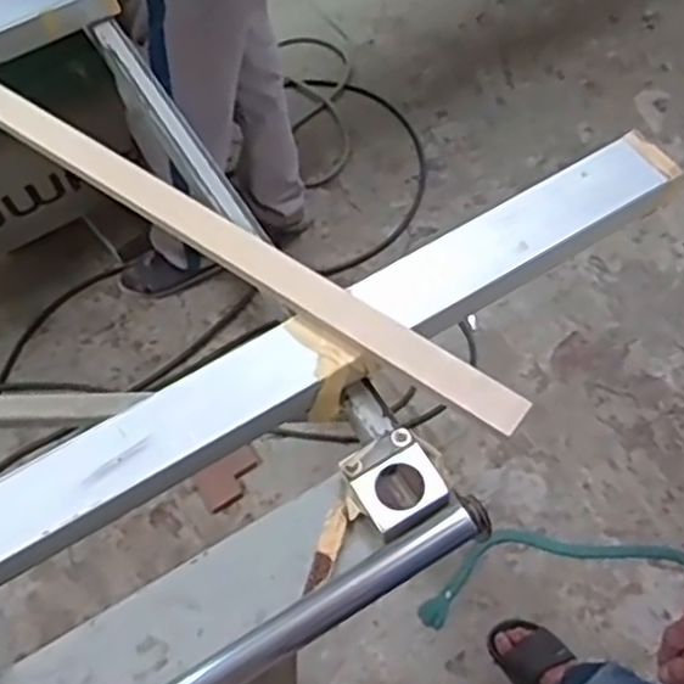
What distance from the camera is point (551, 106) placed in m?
1.936

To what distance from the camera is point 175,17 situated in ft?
3.922

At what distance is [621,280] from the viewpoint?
1700 millimetres

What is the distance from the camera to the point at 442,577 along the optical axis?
4.657 ft

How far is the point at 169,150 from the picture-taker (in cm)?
89.6

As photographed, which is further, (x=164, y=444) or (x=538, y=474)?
(x=538, y=474)

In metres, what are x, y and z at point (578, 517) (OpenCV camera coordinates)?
(0.443, 0.329, 1.465)

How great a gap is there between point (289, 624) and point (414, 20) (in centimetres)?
184.9

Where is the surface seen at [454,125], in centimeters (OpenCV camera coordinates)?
(27.5, -52.7, 193.9)

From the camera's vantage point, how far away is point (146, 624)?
62.2 centimetres

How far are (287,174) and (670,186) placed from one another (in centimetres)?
104.6

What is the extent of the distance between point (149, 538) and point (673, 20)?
1.799m

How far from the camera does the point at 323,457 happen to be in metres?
1.530

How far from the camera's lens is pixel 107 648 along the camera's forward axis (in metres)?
0.615

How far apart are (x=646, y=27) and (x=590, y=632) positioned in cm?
152.1

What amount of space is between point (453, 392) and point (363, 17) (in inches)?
67.69

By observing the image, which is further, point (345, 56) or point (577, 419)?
point (345, 56)

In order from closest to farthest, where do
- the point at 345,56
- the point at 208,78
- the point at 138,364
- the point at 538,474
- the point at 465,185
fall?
the point at 208,78
the point at 538,474
the point at 138,364
the point at 465,185
the point at 345,56

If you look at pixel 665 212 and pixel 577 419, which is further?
pixel 665 212

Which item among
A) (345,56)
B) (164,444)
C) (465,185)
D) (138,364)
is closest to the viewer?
(164,444)

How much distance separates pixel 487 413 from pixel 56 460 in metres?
0.352

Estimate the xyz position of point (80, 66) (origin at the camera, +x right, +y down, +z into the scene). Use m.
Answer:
(-0.458, -0.483, 1.400)

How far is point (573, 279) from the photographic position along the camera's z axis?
5.599 ft
